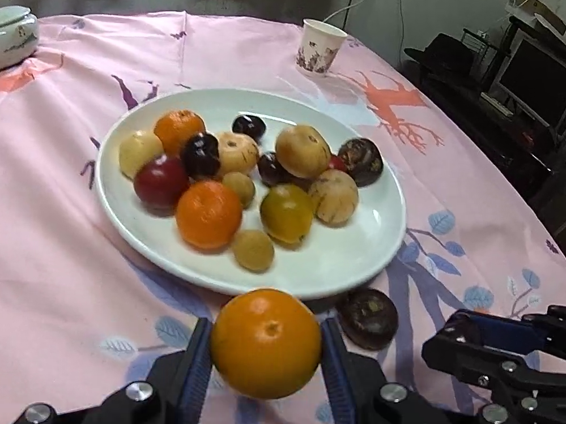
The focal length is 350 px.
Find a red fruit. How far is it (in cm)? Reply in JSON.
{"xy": [162, 180], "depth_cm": 23.1}
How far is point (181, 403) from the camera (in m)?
0.076
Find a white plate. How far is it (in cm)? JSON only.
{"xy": [336, 260], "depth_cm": 25.7}
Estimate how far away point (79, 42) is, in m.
0.457
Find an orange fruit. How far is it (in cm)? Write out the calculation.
Position in the image: (266, 337)
Endpoints: (209, 344), (320, 344)
Size in pixels = 320 - 209 = 111 px
Physical size ~ 3.6 cm
Depth = focal length * physical size / size in pixels = 350 * 3.6 / 111 = 11.4 cm
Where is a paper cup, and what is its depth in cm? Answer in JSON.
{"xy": [320, 45], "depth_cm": 46.6}
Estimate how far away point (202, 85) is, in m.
0.418
